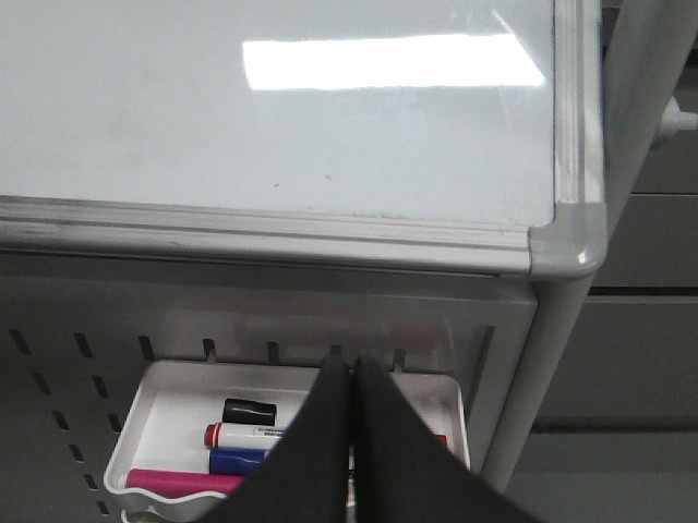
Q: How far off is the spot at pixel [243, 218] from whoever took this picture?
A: 222 millimetres
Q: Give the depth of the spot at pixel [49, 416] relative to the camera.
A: 386 millimetres
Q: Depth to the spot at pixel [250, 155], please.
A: 228 millimetres
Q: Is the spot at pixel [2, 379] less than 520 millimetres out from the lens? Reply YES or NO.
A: YES
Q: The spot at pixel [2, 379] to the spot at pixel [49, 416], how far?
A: 46 millimetres
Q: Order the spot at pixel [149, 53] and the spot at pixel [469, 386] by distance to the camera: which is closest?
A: The spot at pixel [149, 53]
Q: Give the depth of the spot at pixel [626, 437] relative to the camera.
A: 1113 millimetres
